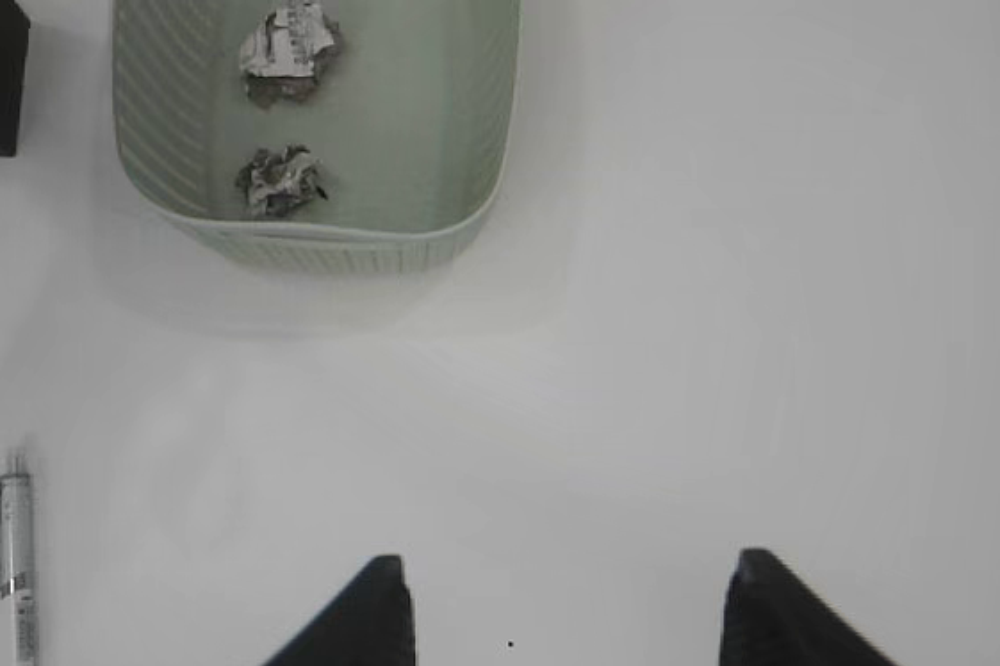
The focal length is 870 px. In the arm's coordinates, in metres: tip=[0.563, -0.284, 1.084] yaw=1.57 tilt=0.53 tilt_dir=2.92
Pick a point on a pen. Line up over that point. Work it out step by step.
Pen: at (18, 601)
Going straight down, the gripper lands at: (474, 502)
Gap right in the image ≈ -0.195 m
Gap up in the image ≈ -0.040 m
Image right, in the arm's axes = (cos(yaw), sin(yaw)) = (cos(1.57), sin(1.57)) = (0.001, 1.000)
Image up, in the arm's axes = (-sin(yaw), cos(yaw)) = (-1.000, 0.001)
Move = gap right × image right + gap up × image up = -0.195 × (0.001, 1.000) + (-0.040) × (-1.000, 0.001) = (0.040, -0.195) m
New position = tip + move = (0.563, -0.284) + (0.040, -0.195) = (0.603, -0.479) m
Length of the move = √(0.040² + (-0.195)²) = 0.199 m
Already lined up (within 0.02 m)? 0.199 ≥ 0.02, so no
